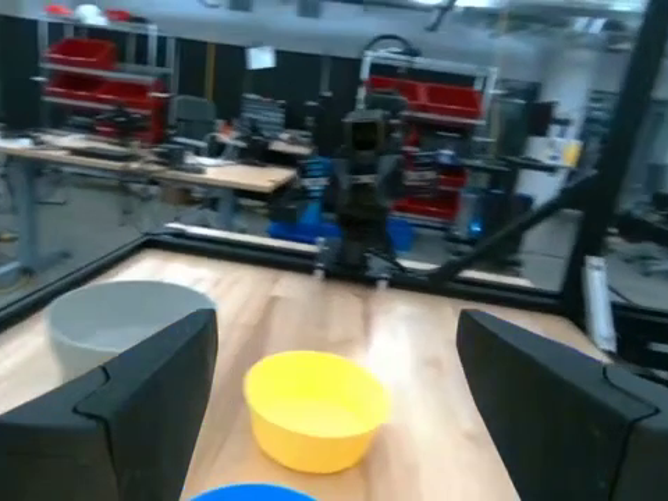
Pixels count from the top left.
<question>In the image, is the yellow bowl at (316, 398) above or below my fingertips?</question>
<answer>Below</answer>
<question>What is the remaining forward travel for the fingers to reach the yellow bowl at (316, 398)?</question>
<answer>Approximately 25.2 cm</answer>
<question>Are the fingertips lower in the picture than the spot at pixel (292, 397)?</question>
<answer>No</answer>
